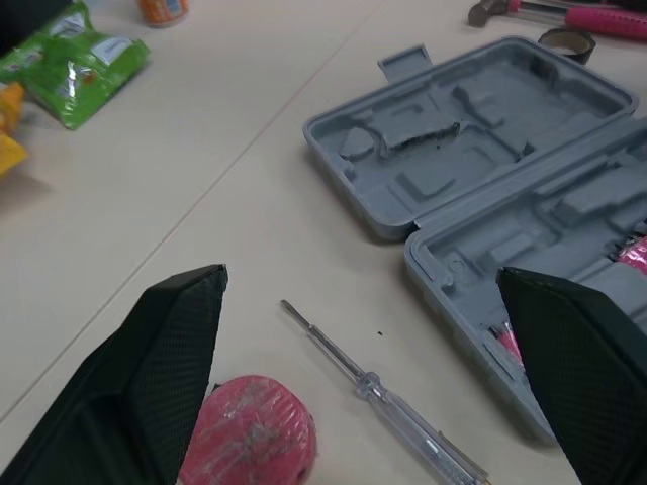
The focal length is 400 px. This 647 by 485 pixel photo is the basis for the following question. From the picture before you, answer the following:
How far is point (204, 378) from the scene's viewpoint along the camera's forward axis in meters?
0.085

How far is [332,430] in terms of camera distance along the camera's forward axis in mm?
182

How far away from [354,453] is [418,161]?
18.6 centimetres

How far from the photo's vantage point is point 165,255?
261 mm

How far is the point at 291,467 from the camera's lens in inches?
6.58

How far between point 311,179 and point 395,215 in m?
0.073

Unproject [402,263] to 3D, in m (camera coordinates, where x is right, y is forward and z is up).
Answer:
(0.043, 0.233, -0.012)

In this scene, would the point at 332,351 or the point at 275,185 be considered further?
the point at 275,185

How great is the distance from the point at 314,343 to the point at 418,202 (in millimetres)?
109

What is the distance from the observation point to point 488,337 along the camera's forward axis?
18.8cm

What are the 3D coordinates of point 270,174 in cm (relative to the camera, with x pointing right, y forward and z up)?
(-4.4, 29.6, 5.1)

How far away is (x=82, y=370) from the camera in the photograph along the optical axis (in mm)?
60

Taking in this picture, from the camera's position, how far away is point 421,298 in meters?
0.218

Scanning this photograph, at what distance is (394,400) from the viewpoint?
0.184 meters

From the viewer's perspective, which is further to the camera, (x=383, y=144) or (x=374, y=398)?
(x=383, y=144)

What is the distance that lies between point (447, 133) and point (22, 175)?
358mm

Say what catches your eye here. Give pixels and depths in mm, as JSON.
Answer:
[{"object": "pink tape measure", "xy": [250, 442], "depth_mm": 170}]

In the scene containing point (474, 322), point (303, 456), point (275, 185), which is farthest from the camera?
point (275, 185)
